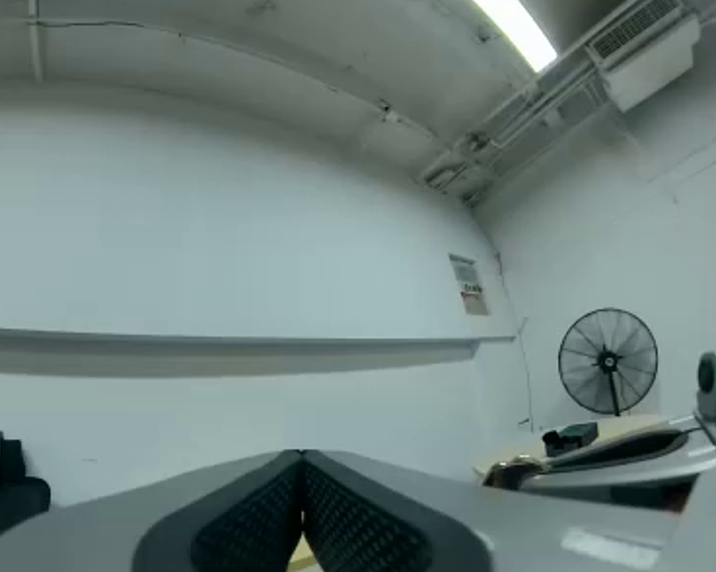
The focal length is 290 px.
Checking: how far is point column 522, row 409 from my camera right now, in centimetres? 262.9 centimetres
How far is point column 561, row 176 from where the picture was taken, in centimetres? 280.5 centimetres
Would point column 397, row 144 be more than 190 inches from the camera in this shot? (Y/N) N
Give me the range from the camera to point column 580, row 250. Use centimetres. 257.6 centimetres
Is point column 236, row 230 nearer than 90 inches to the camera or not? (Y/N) Y
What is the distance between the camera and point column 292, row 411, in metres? 1.374 metres
